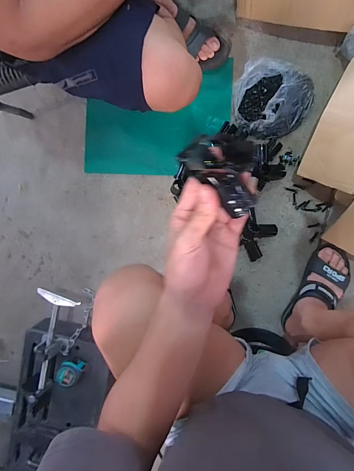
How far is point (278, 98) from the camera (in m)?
0.69
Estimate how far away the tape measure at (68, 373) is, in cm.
73.0
